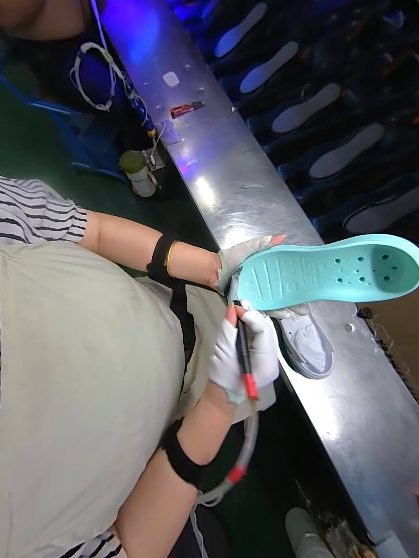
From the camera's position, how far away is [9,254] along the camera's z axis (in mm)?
160

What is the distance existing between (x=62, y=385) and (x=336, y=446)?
0.48 metres

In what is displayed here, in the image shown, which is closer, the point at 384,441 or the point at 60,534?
the point at 60,534

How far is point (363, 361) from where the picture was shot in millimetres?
423

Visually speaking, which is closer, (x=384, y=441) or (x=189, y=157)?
(x=384, y=441)

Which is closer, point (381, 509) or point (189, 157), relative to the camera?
point (381, 509)

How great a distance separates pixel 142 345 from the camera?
9.14 inches

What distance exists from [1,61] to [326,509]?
5.938ft

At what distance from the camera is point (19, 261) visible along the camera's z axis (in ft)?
0.54

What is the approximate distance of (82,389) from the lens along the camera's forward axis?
15.8 cm

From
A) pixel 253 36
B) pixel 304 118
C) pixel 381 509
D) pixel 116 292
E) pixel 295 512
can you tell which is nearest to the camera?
pixel 116 292

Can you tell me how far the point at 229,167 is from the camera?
542 mm

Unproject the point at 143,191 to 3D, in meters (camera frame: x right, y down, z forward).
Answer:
(-0.226, -0.300, 0.692)

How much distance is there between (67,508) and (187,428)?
0.13 meters

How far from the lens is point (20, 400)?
13.1cm

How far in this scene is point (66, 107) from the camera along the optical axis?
0.88 metres

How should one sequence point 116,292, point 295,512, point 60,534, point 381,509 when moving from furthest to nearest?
point 295,512 > point 381,509 > point 116,292 > point 60,534

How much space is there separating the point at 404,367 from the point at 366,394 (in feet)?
0.30

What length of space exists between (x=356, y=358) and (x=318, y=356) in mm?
107

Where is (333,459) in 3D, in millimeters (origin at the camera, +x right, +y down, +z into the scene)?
(232, 339, 379)

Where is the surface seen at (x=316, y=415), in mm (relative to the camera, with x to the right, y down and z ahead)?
(212, 271, 400)

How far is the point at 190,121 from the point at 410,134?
0.64 metres

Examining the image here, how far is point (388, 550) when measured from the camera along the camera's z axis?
34.4 cm
